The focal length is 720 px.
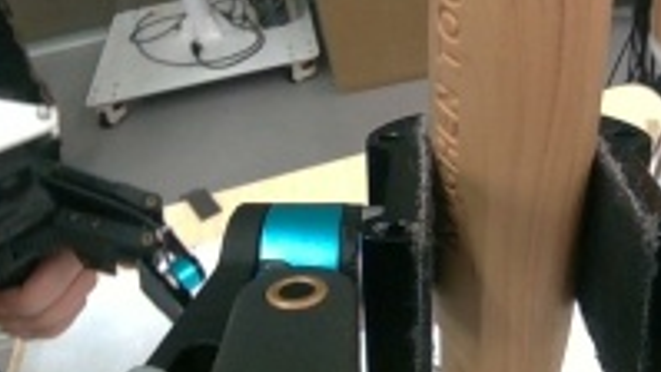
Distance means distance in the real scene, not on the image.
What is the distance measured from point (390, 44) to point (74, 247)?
168.3 cm

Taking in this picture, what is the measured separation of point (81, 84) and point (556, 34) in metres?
2.492

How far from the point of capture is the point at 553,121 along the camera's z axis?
0.084 meters

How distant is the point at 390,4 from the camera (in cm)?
190.6

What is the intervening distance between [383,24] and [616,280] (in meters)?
1.912

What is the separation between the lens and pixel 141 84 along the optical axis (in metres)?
2.156

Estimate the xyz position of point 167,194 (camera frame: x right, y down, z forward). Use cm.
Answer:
(-38.6, 1.7, 183.2)

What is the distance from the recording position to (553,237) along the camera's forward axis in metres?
0.092

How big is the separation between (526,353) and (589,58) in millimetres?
44

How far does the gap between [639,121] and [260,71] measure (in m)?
1.547

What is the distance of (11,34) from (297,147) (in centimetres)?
68.7

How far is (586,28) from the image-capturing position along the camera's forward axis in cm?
7.9

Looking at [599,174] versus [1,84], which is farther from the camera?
[1,84]

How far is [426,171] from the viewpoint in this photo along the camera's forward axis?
0.302 ft

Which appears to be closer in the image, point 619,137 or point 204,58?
point 619,137

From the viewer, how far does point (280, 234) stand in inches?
3.34

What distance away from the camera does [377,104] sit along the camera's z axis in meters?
1.953

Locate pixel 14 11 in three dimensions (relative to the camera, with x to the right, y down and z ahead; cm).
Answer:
(-106.3, -60.1, 259.8)

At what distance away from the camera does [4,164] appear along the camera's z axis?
13.44 inches

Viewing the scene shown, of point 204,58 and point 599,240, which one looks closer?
point 599,240

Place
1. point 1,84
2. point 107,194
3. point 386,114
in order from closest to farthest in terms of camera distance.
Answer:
point 107,194 → point 1,84 → point 386,114

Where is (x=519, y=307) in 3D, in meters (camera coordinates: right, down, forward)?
(0.026, 0.017, 0.097)

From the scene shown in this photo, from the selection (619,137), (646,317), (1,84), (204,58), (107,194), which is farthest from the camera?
(204,58)
